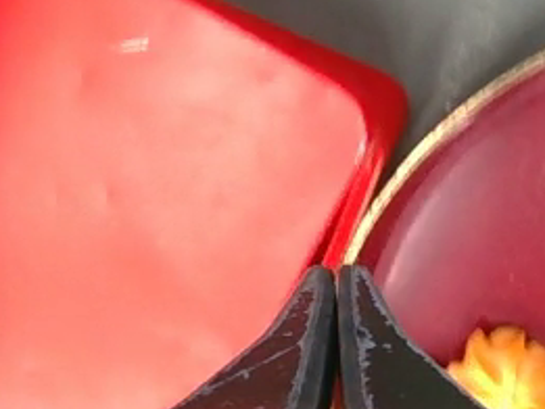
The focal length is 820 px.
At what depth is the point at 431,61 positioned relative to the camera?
0.280 m

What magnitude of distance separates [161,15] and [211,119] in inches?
1.25

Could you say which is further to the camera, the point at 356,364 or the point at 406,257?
the point at 406,257

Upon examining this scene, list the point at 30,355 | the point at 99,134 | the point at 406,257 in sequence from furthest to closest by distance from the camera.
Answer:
the point at 406,257 → the point at 30,355 → the point at 99,134

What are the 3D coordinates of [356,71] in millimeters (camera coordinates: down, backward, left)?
(-44, -269, -28)

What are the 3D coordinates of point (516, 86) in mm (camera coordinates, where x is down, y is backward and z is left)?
(-38, -257, -79)

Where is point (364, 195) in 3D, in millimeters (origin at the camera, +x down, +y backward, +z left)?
(-3, -254, -29)

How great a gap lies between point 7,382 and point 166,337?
0.063 metres

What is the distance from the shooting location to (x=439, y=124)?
0.258 meters

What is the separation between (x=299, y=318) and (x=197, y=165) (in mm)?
126

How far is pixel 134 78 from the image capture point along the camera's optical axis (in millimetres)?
236

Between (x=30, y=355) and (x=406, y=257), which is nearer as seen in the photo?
(x=30, y=355)

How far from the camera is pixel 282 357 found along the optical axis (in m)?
0.100

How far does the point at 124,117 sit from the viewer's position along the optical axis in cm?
24.0

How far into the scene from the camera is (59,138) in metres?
0.250

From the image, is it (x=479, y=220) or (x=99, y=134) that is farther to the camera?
(x=479, y=220)

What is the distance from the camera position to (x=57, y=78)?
244 millimetres

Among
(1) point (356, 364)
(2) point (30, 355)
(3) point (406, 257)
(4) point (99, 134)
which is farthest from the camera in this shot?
(3) point (406, 257)

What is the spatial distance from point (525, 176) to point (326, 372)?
199mm

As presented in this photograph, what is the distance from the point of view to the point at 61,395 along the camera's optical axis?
27.7 cm

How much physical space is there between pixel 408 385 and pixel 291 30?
21.6 centimetres

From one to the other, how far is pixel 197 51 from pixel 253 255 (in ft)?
0.197

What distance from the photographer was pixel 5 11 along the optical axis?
0.245m
